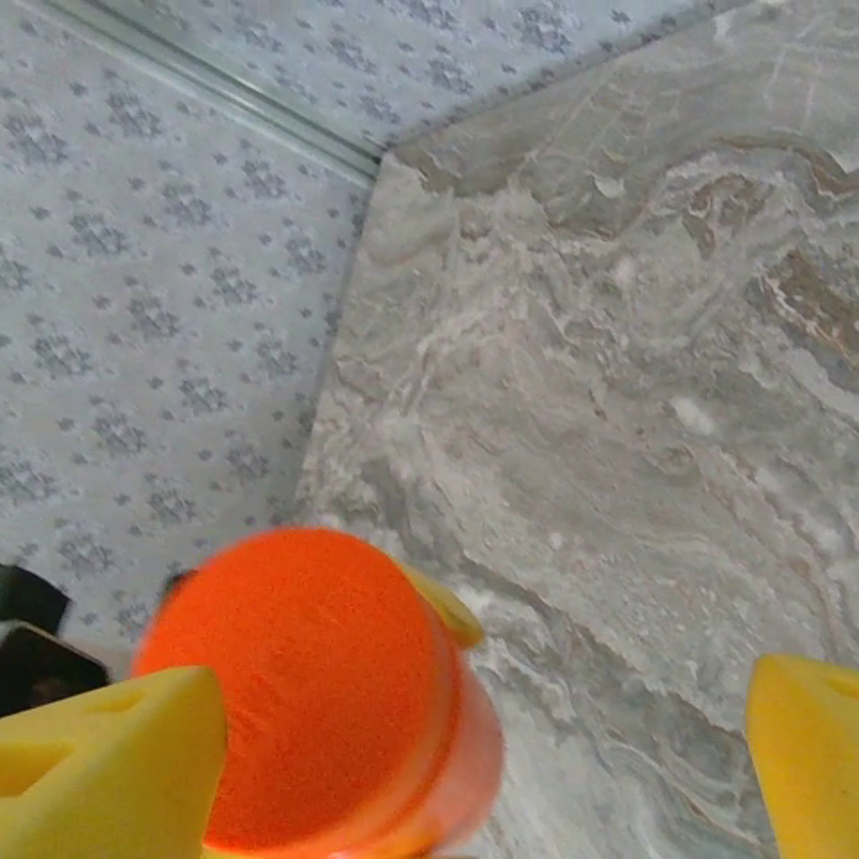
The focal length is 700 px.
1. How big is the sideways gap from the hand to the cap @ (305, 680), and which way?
About 2.7 cm left, I think.
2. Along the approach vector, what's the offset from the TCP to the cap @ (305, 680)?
1.1 cm forward.
